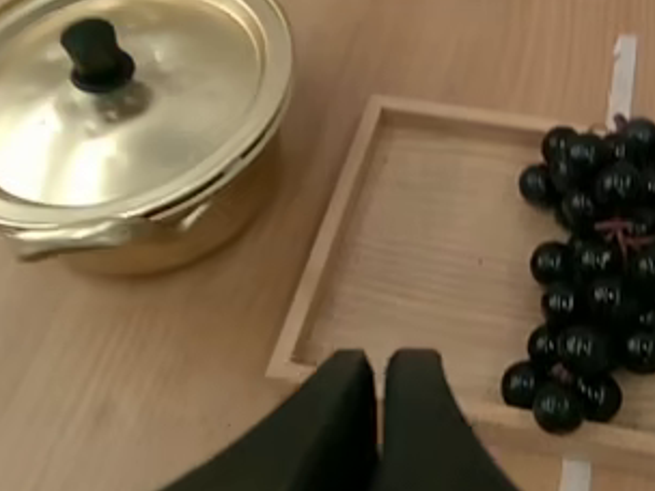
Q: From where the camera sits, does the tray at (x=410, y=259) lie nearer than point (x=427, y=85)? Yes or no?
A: yes
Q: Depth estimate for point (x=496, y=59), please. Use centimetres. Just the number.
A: 47.1
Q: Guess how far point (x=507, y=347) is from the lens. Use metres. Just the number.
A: 0.370
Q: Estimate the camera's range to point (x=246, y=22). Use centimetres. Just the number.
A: 41.6
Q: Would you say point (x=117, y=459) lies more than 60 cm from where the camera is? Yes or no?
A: no
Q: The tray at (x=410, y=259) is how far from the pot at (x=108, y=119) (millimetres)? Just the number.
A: 150
